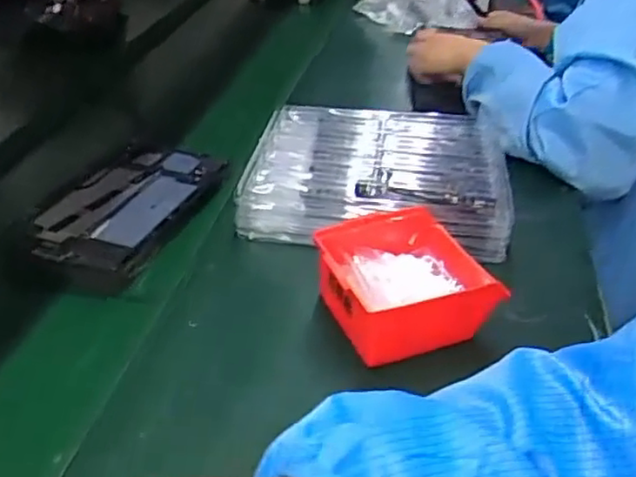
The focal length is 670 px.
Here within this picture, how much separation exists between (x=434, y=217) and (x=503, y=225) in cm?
6.6

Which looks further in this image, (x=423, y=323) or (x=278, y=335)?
(x=278, y=335)

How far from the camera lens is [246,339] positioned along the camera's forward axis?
0.671m

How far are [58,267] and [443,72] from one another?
21.09 inches

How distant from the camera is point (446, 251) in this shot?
61.1cm

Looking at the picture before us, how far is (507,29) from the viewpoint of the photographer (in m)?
1.006

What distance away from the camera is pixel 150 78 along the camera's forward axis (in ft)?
4.364

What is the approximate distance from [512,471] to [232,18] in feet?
3.702

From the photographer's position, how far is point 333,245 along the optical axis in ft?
1.974

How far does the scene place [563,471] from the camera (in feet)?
1.205

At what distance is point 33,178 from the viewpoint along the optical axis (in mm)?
1360

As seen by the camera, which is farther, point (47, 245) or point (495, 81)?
point (495, 81)

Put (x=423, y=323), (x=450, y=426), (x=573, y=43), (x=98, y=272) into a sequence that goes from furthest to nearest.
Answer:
(x=573, y=43), (x=98, y=272), (x=423, y=323), (x=450, y=426)

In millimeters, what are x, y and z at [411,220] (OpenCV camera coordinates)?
(86, -16, 617)

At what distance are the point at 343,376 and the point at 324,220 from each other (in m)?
0.158

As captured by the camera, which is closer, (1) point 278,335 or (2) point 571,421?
(2) point 571,421

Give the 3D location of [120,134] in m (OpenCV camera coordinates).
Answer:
(-0.422, -0.222, 1.425)

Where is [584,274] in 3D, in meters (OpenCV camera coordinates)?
(0.341, 0.046, 0.854)

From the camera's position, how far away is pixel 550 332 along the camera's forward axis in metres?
0.874

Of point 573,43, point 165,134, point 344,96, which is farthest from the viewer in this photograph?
point 165,134

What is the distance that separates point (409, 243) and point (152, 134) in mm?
971

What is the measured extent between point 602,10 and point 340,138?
1.005 feet

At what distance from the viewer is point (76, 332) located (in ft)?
2.084
